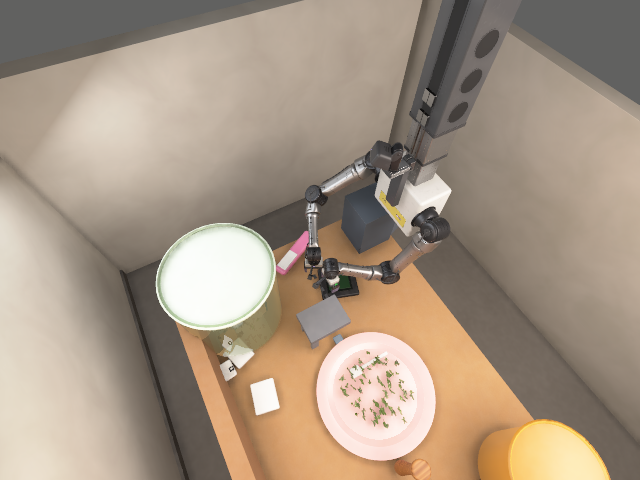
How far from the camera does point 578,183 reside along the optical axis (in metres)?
1.975

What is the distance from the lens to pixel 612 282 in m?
2.039

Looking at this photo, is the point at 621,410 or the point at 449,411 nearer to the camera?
the point at 449,411

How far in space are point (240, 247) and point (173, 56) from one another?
104.9 centimetres

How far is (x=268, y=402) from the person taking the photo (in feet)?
5.755

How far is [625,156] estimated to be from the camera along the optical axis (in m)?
1.715

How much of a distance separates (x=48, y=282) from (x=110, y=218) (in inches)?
32.56

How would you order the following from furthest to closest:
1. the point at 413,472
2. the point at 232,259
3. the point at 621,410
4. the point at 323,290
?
the point at 621,410 > the point at 323,290 > the point at 232,259 > the point at 413,472

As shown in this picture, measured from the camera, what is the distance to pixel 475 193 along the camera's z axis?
2.720 meters

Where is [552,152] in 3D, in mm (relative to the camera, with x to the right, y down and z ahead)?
(1334, -502, 2034)

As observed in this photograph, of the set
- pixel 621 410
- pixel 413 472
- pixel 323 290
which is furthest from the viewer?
pixel 621 410

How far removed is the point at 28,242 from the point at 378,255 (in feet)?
5.969

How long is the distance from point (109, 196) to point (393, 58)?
2.162 meters

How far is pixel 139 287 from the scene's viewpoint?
2859 mm

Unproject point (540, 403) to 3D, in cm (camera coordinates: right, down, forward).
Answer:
(153.1, 113.5, 246.2)

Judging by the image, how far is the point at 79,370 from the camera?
1.573m

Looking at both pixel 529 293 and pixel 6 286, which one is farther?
pixel 529 293

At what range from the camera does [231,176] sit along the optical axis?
266.3cm

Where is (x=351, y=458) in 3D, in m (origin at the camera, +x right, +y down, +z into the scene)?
(0.147, 1.023, 1.660)

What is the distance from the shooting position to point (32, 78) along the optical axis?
158.0cm

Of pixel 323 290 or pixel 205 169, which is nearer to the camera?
pixel 323 290

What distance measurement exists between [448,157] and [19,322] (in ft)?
9.136

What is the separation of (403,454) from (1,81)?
2.442 m
